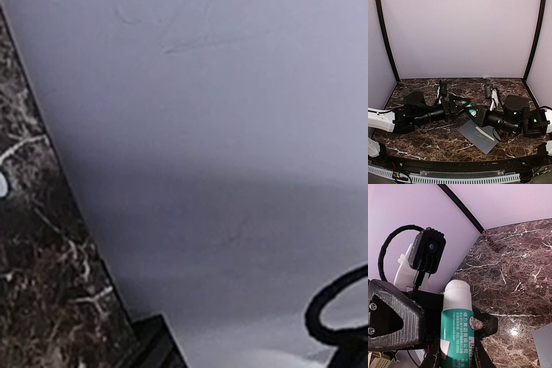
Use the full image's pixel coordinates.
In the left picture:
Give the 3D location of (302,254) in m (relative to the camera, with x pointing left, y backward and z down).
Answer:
(-0.127, -0.699, 0.077)

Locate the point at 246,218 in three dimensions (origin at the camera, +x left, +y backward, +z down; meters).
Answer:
(-0.068, -0.708, 0.037)

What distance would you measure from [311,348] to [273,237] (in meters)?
0.14

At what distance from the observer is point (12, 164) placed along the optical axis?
1.913 feet

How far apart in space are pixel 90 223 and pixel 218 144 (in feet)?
0.59

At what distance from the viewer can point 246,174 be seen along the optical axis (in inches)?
27.50

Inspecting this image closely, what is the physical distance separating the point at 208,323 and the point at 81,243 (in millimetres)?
191

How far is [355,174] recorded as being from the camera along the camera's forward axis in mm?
666

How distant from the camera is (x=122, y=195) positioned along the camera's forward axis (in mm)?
742

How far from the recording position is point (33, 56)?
744 mm

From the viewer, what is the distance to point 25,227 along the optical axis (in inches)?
22.39

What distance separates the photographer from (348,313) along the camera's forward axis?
0.70 metres

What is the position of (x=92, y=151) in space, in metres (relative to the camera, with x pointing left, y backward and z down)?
(0.104, -0.743, -0.036)

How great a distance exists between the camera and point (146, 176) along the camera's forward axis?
730 mm

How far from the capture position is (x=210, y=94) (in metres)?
0.69

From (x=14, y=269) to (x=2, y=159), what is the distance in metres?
0.10
